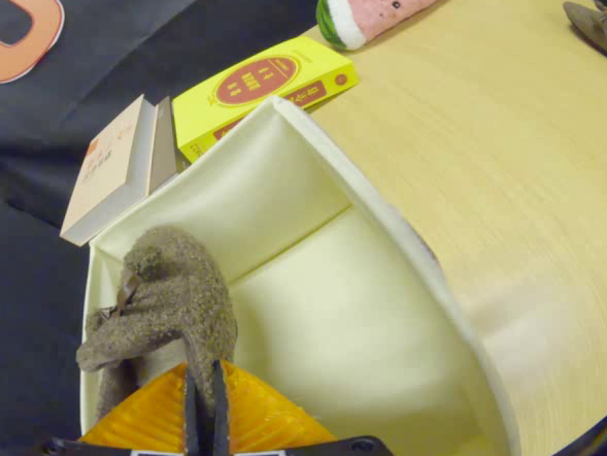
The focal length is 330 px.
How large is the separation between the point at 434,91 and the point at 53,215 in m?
1.02

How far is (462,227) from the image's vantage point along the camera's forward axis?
0.28 m

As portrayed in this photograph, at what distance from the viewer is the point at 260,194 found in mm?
253

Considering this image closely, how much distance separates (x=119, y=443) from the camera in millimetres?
67

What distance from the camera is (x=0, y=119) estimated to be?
0.51 meters

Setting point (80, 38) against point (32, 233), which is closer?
point (80, 38)

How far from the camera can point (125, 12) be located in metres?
0.48

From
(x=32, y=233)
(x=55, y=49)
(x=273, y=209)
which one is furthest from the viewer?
(x=32, y=233)

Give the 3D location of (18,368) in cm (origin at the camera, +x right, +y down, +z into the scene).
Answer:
(-68.6, 44.1, 53.2)

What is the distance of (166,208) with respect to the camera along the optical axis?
238 mm

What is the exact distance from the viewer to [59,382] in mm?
624

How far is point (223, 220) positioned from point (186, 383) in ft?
0.55

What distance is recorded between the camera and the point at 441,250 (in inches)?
11.17

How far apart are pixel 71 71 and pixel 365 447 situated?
0.84 metres

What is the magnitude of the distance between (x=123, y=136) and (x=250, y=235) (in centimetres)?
35.3

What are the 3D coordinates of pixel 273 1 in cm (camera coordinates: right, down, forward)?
(-2.4, -58.4, 58.4)

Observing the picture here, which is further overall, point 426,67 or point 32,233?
point 32,233

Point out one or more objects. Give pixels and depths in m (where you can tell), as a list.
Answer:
- grey-brown shoe (170, 304)
- worktop (557, 181)
- open storage box (350, 294): 0.281 m
